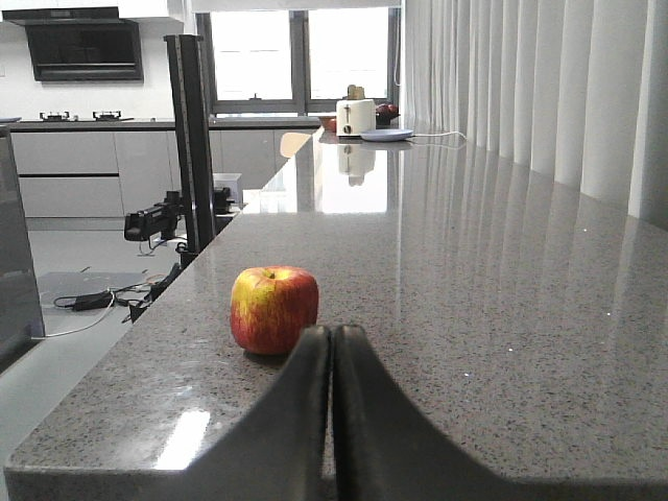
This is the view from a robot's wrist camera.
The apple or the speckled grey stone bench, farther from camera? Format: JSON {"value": "speckled grey stone bench"}
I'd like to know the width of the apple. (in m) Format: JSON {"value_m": 0.07}
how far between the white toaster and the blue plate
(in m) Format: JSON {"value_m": 0.22}
